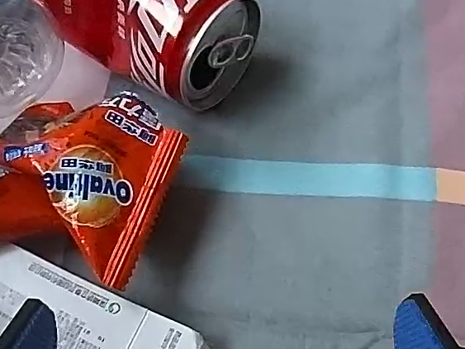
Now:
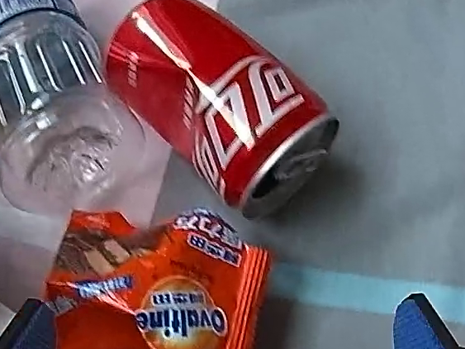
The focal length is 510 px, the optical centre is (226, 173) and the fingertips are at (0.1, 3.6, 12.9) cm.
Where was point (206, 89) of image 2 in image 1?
out of view
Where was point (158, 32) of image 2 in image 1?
out of view
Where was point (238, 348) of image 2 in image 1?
[140, 218]
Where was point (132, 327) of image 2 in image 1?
[43, 190]
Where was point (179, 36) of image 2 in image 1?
out of view
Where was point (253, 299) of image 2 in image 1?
[163, 176]
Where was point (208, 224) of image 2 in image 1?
[128, 104]
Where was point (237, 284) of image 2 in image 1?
[149, 161]
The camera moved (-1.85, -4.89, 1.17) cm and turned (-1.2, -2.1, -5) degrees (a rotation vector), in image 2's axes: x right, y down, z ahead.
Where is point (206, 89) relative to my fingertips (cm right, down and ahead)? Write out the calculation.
Match in image 1: out of view, so can't triangulate
Estimated depth: about 18.6 cm
Right of the camera = (x - centre x) * depth / focal length = (206 - 226) * 18.6 / 510 = -0.7 cm
Down from the camera = (y - centre y) * depth / focal length = (89 - 173) * 18.6 / 510 = -3.1 cm
From the fingertips = (right, down, depth) - fingertips = (-0.7, -3.1, 18.6) - (0.1, 3.6, 12.9) = (-0.8, -6.7, 5.7) cm
Would closing now pinch that exact spot? no
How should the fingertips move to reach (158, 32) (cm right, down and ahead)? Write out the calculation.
Match in image 1: out of view, so can't triangulate
Estimated depth: about 19.8 cm
Right of the camera = (x - centre x) * depth / focal length = (158 - 226) * 19.8 / 510 = -2.6 cm
Down from the camera = (y - centre y) * depth / focal length = (32 - 173) * 19.8 / 510 = -5.5 cm
From the fingertips = (right, down, depth) - fingertips = (-2.6, -5.5, 19.8) - (0.1, 3.6, 12.9) = (-2.7, -9.1, 6.9) cm
Would closing now pinch that exact spot? no
